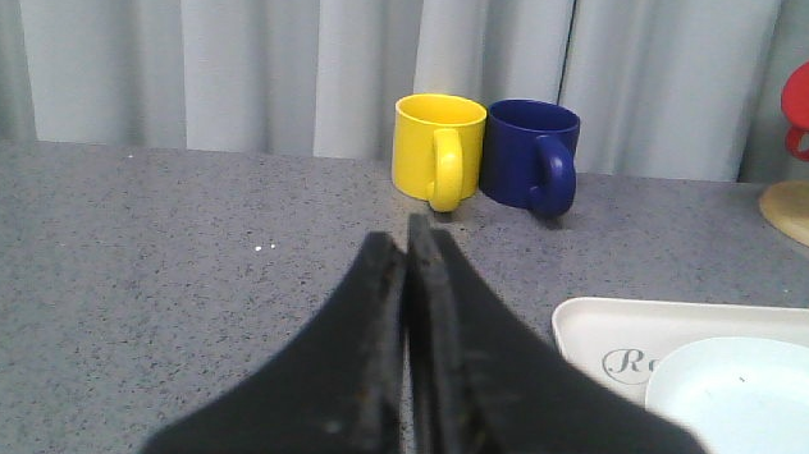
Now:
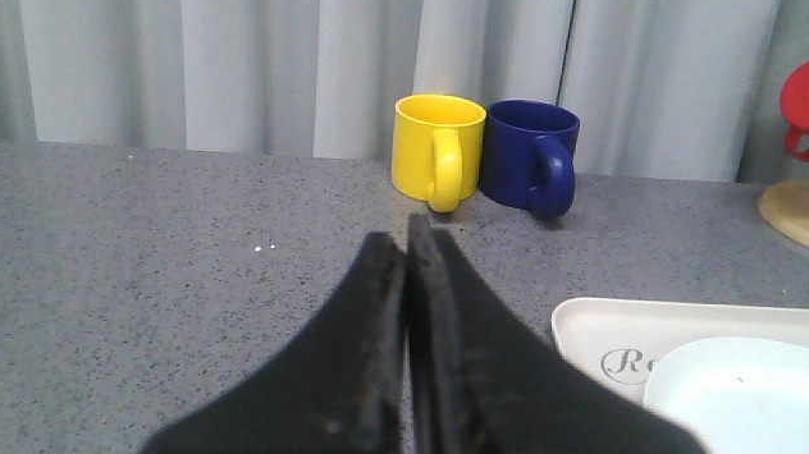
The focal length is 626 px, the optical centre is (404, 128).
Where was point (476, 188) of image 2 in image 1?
[477, 188]
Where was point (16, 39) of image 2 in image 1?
[15, 38]
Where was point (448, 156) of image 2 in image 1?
[449, 156]
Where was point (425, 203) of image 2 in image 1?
[426, 203]
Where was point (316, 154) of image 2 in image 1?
[317, 153]
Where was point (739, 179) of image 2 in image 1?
[740, 179]
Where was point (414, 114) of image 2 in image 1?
[414, 113]
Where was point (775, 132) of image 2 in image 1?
[776, 131]
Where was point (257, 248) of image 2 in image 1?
[258, 248]
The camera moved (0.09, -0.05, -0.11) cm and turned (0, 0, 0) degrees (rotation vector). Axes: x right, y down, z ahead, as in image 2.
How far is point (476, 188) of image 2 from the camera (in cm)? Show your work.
In image 1: (477, 188)
Lens distortion: small
With the camera's turn undone = (477, 188) rotated by (0, 0, 0) degrees = (477, 188)
Disparity in x = 477 − 476 = 1 px, too small to triangulate
Estimated depth ≈ 63.3 cm
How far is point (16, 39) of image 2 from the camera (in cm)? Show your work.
In image 1: (15, 38)
Lens distortion: small
With the camera's turn undone = (15, 38) rotated by (0, 0, 0) degrees = (15, 38)
Disparity in x = 15 − 16 = -1 px, too small to triangulate
Estimated depth ≈ 67.7 cm
